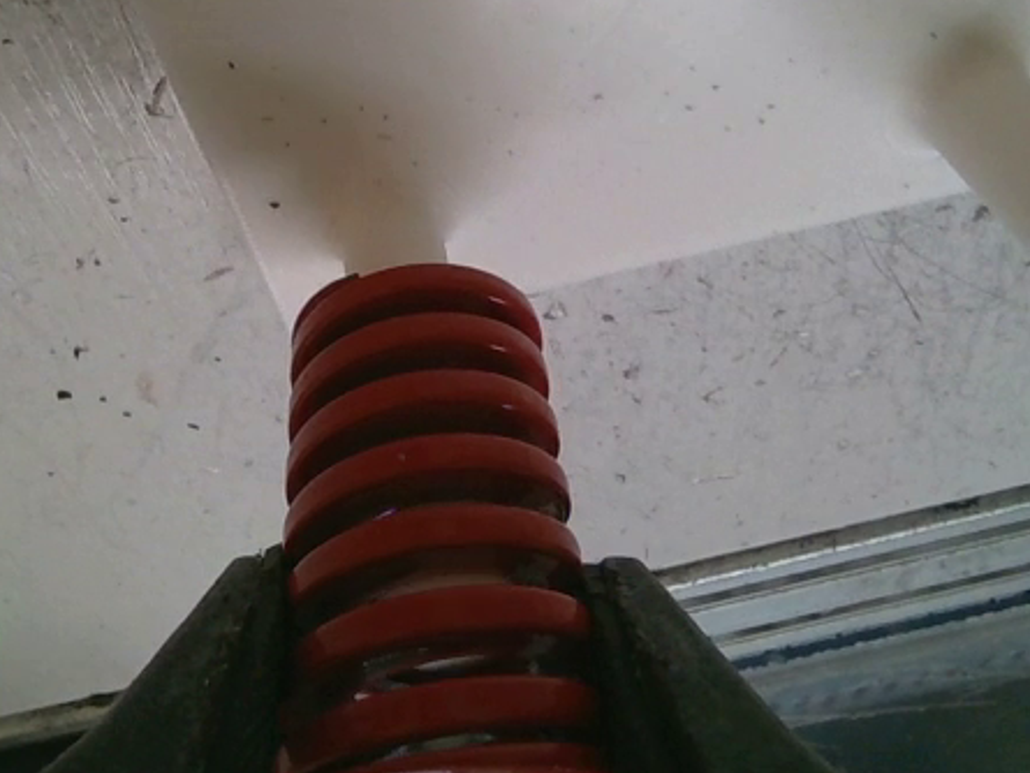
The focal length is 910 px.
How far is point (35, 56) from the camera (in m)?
0.12
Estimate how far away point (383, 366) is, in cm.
9.2
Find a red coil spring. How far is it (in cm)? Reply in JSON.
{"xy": [440, 713], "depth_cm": 6.9}
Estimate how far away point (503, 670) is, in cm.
7.4
